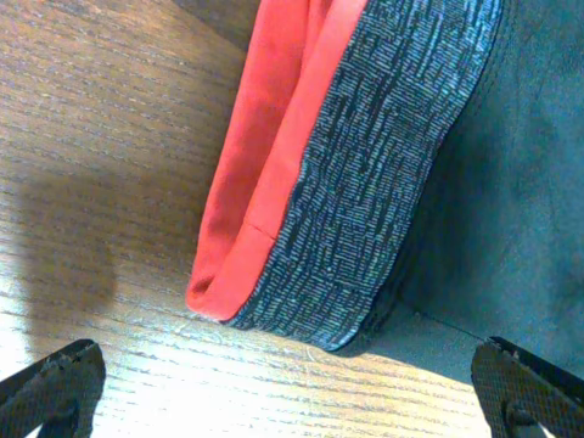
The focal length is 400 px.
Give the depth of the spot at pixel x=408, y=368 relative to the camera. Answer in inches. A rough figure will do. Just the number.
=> 6
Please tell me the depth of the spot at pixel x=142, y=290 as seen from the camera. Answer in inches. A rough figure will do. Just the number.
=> 5
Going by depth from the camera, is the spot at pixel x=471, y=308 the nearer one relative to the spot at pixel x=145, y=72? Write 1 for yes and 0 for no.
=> 0
